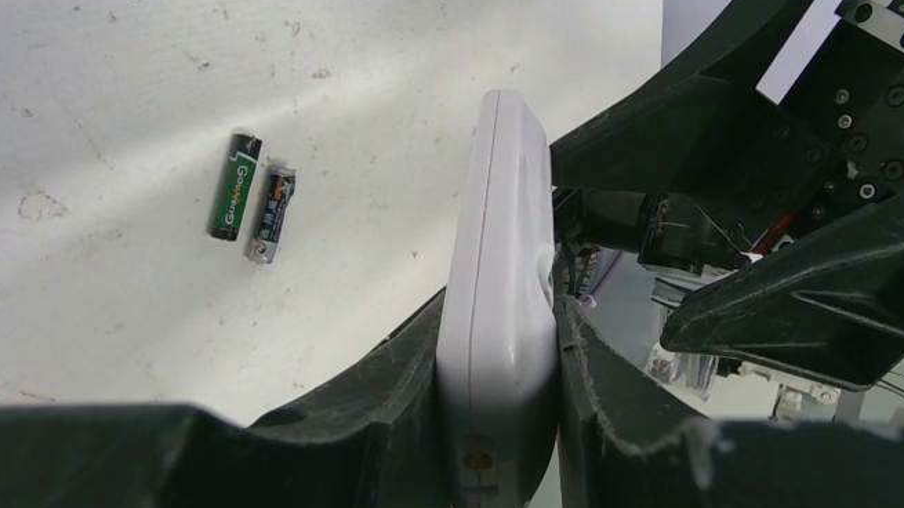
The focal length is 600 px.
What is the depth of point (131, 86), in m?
0.201
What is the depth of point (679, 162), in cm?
22.6
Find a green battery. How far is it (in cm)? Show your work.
Position in the image: (244, 144)
Edges: (222, 239), (249, 135)
Size in the image = √((249 − 222)² + (239 − 135)²) = 107 px
True size ≈ 4.3 cm
Distance = focal length × true size ÷ size in the image = 600 × 4.3 ÷ 107 = 24.1 cm
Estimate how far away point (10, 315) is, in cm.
18.4
